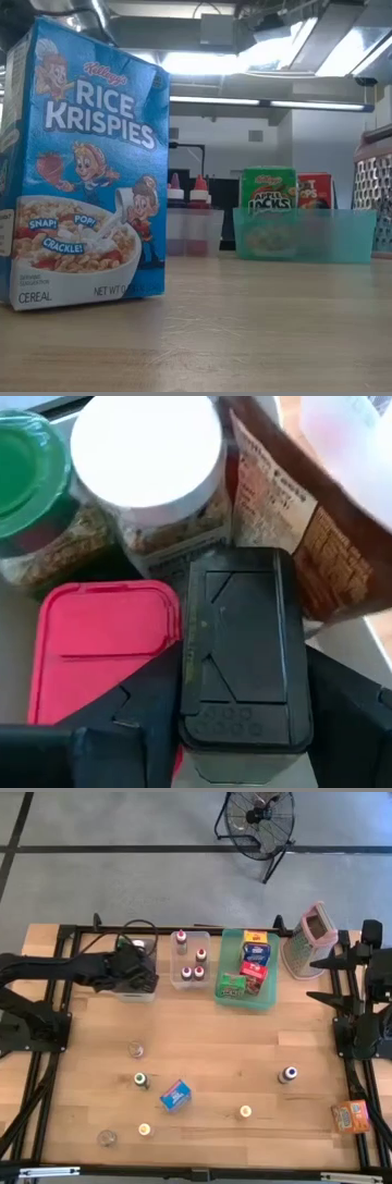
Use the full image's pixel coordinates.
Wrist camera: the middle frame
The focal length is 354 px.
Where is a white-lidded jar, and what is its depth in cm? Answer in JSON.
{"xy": [147, 451], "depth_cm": 10.0}
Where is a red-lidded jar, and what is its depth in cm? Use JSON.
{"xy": [106, 641], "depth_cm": 11.1}
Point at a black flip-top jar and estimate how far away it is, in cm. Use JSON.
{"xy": [242, 652], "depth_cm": 8.5}
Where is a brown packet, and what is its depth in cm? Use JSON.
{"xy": [311, 526], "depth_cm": 9.6}
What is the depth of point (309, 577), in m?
0.109
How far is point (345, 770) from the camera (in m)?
0.070
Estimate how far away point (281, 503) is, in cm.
10.3
